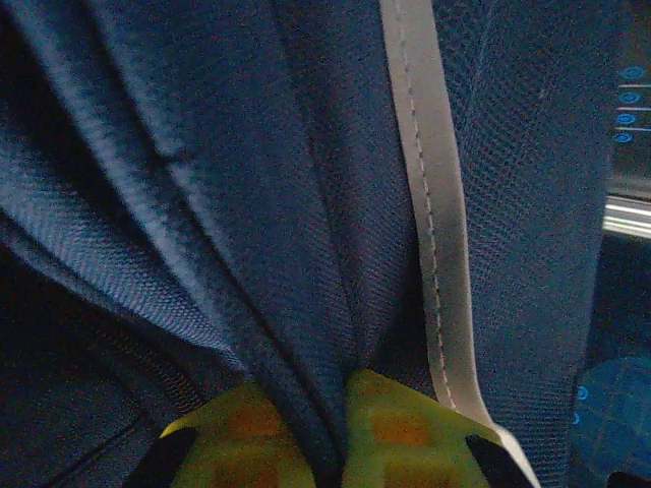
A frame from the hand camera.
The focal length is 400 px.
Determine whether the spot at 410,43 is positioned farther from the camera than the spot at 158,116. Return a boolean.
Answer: True
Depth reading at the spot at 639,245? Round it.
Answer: Around 59 cm
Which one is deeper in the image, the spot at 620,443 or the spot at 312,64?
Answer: The spot at 620,443
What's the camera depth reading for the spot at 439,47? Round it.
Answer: Around 7 cm
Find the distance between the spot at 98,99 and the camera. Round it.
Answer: Around 5 cm
